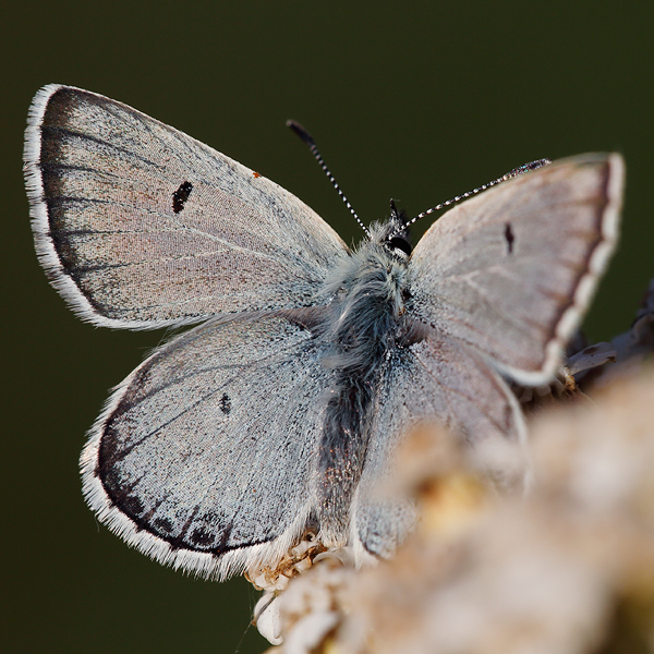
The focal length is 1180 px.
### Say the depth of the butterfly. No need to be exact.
Roughly 2 in.

